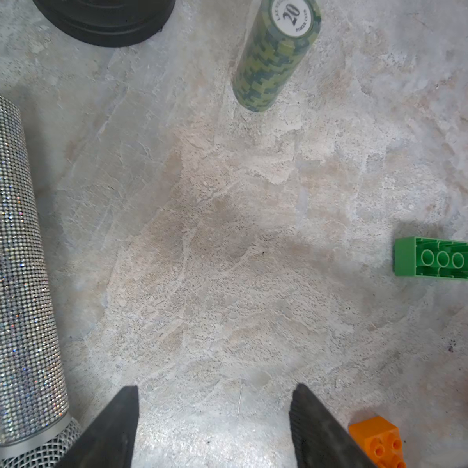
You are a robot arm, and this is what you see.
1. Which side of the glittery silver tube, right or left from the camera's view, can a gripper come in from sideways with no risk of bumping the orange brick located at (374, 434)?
Left
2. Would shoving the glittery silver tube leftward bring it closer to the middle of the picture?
No
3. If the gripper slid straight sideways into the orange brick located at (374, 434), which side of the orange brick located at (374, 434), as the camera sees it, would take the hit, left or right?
Left
